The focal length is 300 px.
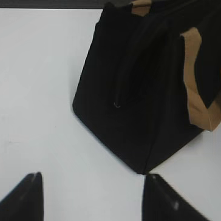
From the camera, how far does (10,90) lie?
1.572ft

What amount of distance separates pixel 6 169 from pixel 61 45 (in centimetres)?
28.5

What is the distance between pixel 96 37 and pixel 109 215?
209 mm

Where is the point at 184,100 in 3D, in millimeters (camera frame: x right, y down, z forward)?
(83, -11, 343)

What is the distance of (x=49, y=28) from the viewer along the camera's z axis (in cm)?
61.3

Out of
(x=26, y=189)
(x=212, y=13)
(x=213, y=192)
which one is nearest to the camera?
(x=26, y=189)

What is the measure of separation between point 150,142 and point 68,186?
0.115m

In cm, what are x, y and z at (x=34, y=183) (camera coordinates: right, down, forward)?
(-2.7, 2.6, 10.3)

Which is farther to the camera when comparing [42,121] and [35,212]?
[42,121]

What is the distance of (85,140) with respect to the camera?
423 millimetres

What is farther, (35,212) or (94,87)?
(94,87)

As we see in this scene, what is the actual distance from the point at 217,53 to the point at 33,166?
0.859ft

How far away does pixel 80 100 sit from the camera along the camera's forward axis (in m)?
0.419

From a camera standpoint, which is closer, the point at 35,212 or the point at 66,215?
the point at 35,212

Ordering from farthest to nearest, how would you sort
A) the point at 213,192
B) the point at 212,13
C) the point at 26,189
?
the point at 213,192 > the point at 212,13 > the point at 26,189

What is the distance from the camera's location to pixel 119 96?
343mm

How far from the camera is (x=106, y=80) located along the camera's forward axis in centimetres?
36.4

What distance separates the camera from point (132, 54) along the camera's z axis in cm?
30.8

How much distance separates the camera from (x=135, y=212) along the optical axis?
35.5cm

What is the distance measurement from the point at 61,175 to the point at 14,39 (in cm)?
32.5

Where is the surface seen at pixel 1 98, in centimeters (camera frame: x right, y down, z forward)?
(-17.3, -2.0, 46.4)

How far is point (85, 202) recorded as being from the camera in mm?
358
